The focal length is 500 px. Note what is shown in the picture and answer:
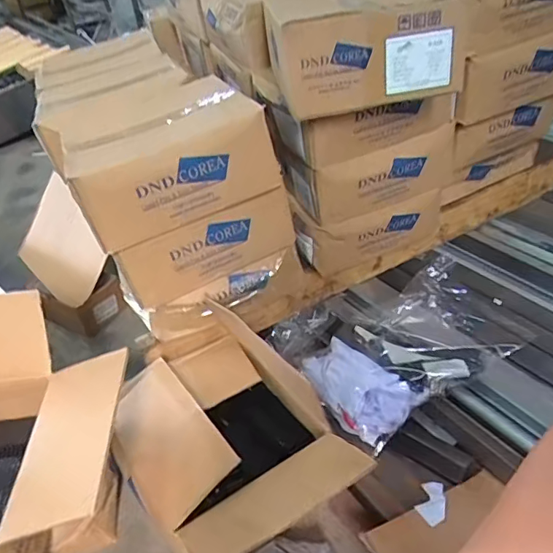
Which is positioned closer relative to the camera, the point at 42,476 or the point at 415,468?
the point at 42,476

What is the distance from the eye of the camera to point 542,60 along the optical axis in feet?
3.342

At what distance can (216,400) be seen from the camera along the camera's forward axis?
92.1 cm

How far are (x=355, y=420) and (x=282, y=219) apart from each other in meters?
0.374

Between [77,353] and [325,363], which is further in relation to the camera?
[77,353]

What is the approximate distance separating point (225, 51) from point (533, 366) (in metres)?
0.892

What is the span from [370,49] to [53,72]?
853 mm

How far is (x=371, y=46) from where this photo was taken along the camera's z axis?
0.698 meters

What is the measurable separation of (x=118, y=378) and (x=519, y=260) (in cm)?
93.6

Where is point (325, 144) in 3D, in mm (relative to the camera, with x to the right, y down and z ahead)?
(83, -227, 860)

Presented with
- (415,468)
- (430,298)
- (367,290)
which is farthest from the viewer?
(367,290)

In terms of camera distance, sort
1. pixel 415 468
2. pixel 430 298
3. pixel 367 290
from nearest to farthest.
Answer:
pixel 415 468
pixel 430 298
pixel 367 290

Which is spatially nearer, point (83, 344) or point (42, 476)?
point (42, 476)

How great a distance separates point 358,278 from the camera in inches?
45.13

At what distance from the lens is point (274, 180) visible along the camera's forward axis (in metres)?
0.812

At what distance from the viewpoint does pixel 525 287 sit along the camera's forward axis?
1108mm

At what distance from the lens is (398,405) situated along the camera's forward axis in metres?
0.862

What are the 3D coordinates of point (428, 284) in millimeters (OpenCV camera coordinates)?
(291, 16, 958)

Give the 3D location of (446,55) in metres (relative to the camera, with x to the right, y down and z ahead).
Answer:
(0.250, -0.325, 0.733)

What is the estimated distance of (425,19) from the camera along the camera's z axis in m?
0.707

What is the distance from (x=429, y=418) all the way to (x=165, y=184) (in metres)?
0.617

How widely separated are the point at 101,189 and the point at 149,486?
45.1 centimetres

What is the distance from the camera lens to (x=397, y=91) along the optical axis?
775mm
